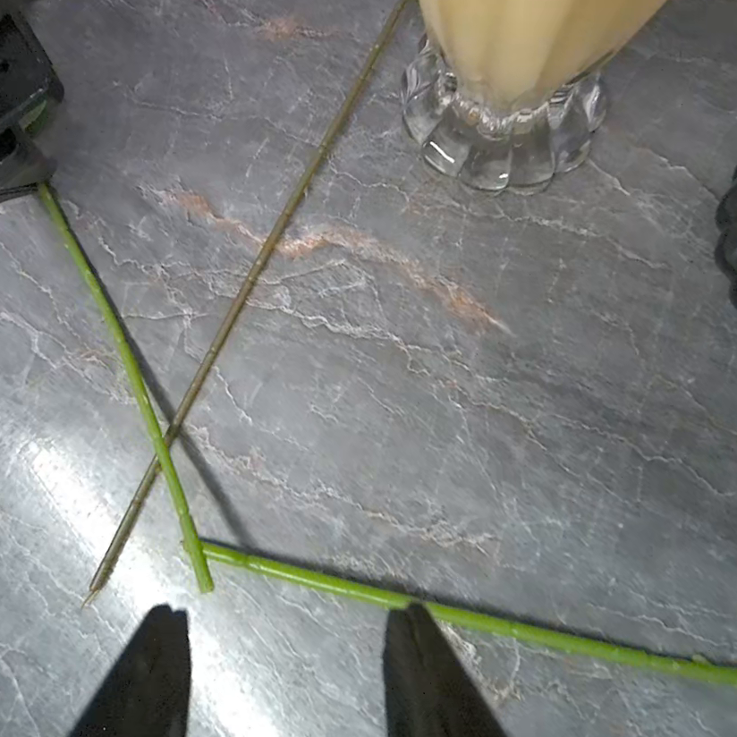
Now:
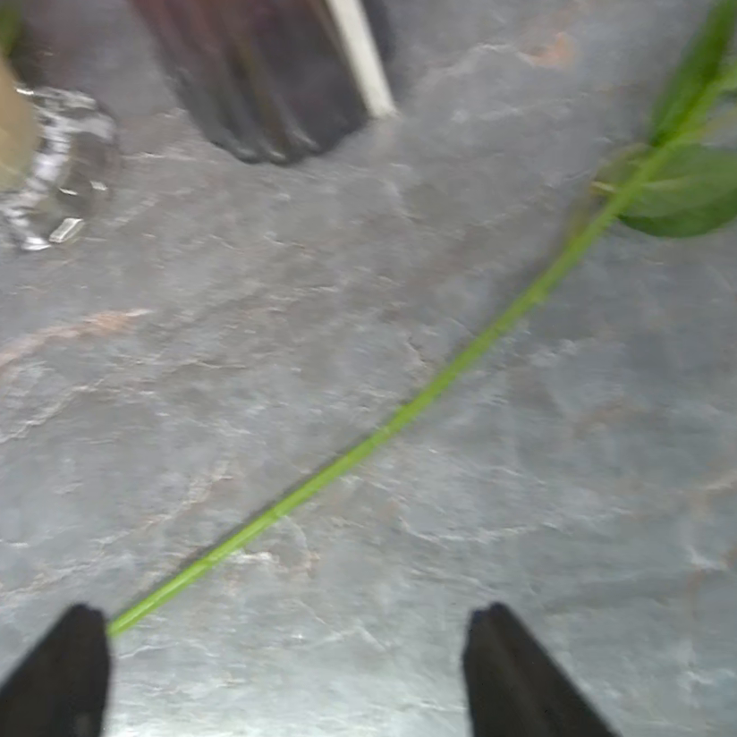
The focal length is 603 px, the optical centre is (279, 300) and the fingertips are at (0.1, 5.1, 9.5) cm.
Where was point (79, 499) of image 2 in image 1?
[326, 432]
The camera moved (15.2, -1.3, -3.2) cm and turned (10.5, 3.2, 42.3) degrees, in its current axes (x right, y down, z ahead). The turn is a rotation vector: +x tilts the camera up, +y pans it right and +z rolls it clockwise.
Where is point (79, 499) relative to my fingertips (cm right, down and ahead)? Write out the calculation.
Same point in image 1: (326, 432)
Lens distortion: small
Without the rotation = (326, 432) rotated by (-10.5, -3.2, -42.3) degrees = (417, 484)
Parallax in x = 417 - 79 = 338 px
Pixels from centre = 417 - 279 = 138 px
Depth = (focal length * move right - pixels from centre * move ahead) / parallax = (603 * 15.2 - 138 * (-3.2)) / 338 = (9165.6 - (-441.6)) / 338 = 9607.2 / 338 = 28.4 cm
Right of the camera: about -9.5 cm
Down from the camera: about 8.8 cm
From the fingertips = (right, down, depth) - fingertips = (-9.5, 8.8, 28.4) - (0.1, 5.1, 9.5) = (-9.6, 3.7, 18.9) cm
Would the fingertips close on that exact spot? no
